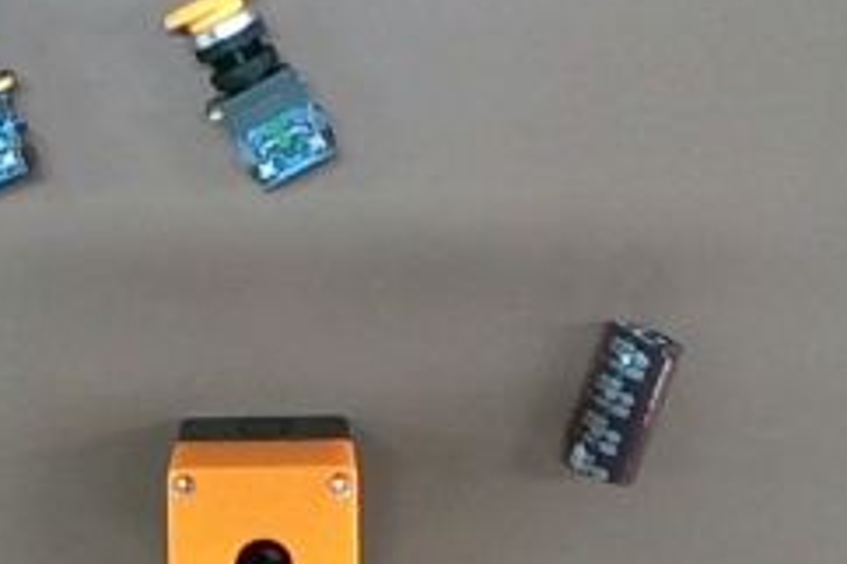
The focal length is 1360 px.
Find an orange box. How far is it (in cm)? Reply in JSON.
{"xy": [264, 488], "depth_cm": 51.0}
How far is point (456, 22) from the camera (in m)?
0.554
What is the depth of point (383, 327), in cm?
56.8
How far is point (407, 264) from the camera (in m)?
0.565
